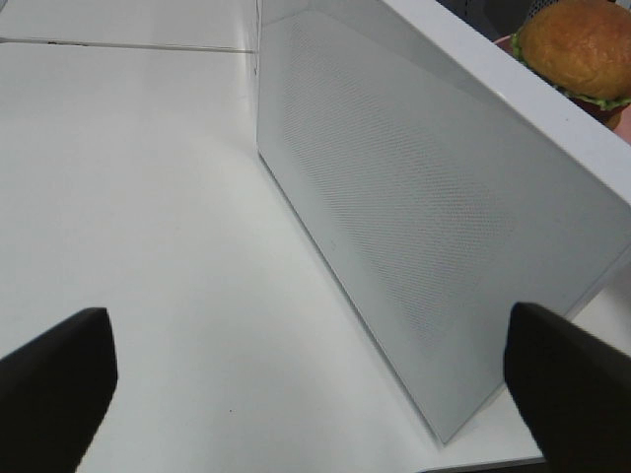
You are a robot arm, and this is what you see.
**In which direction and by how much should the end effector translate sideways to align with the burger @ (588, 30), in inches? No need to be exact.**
Right: 9 in.

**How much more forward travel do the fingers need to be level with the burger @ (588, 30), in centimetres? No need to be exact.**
33 cm.

